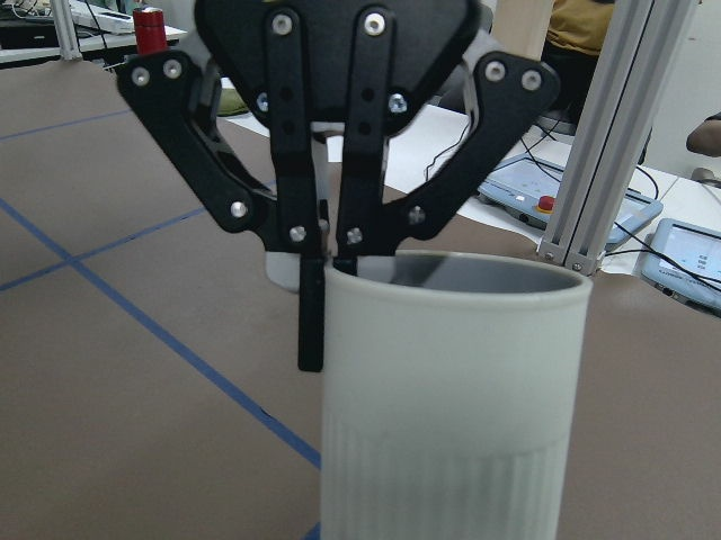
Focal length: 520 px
camera-to-spot at pixel (180, 446) distance (centimetres):
38
the spot at pixel (18, 203) vs the spot at pixel (213, 403) nearer:
spot at pixel (213, 403)
the spot at pixel (452, 513) camera distance (centimetres):
14
farther of the spot at pixel (199, 288) and the spot at pixel (539, 408):
spot at pixel (199, 288)
the spot at pixel (363, 100) depth (from camera) (centimetres):
15
